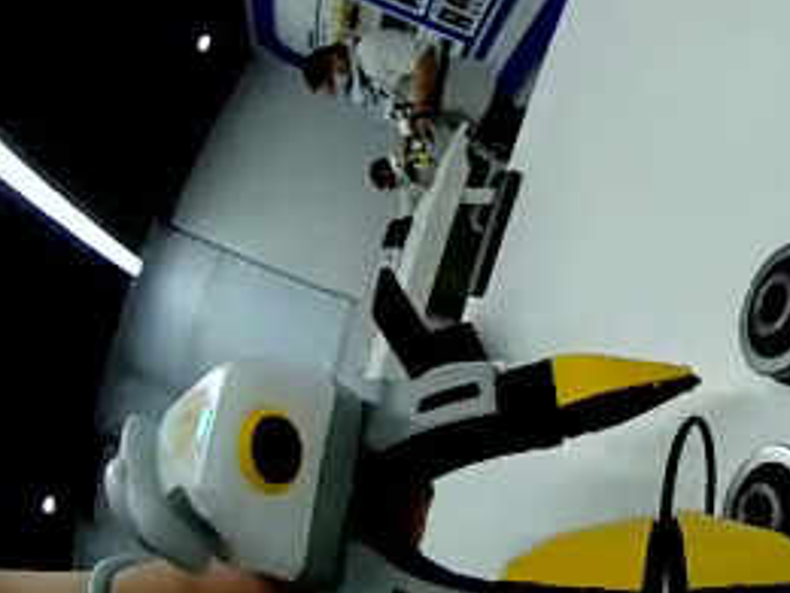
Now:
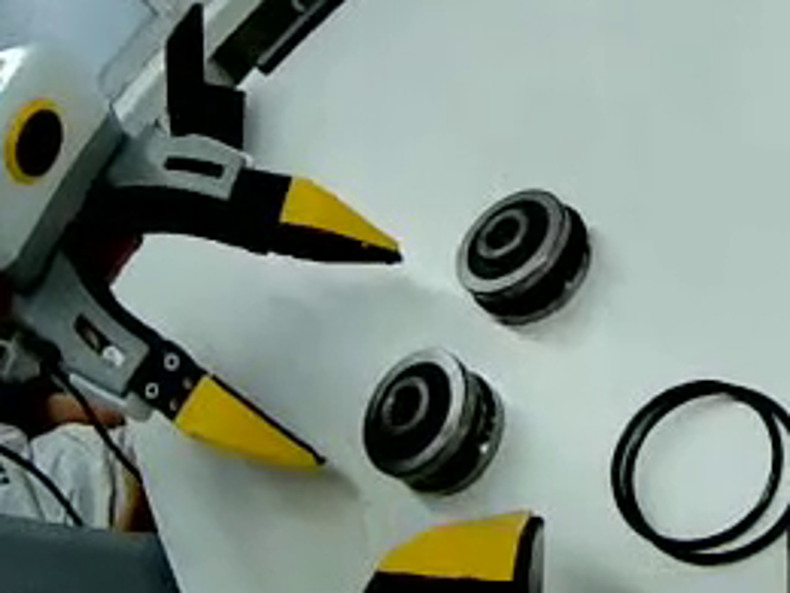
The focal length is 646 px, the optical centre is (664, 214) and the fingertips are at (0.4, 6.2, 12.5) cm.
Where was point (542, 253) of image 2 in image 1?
out of view
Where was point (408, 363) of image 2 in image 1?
[744, 474]
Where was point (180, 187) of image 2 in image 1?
[445, 422]
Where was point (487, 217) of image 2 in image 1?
[752, 296]
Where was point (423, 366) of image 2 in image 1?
[760, 470]
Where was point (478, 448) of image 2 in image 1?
out of view
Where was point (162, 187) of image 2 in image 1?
[427, 430]
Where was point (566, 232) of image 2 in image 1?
out of view
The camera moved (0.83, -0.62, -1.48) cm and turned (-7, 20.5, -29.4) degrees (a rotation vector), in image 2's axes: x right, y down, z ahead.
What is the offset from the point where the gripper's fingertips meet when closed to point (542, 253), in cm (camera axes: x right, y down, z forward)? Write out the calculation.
Same point in image 1: out of view, so can't triangulate
Estimated depth: about 19.0 cm
Right of the camera = (x - centre x) * depth / focal length = (542 - 664) * 19.0 / 646 = -3.6 cm
Down from the camera = (y - centre y) * depth / focal length = (253 - 214) * 19.0 / 646 = 1.1 cm
Offset = (right, down, depth) - fingertips = (-3.6, 1.1, 19.0) - (0.4, 6.2, 12.5) = (-4.0, -5.1, 6.5) cm
Is that point where the fingertips would close? no
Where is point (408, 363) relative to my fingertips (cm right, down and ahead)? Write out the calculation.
Same point in image 1: (744, 474)
Lens distortion: too large to triangulate
Estimated depth: about 18.1 cm
Right of the camera: about -7.7 cm
Down from the camera: about 4.5 cm
Offset = (right, down, depth) - fingertips = (-7.7, 4.5, 18.1) - (0.4, 6.2, 12.5) = (-8.1, -1.7, 5.6) cm
Is that point where the fingertips would close? no
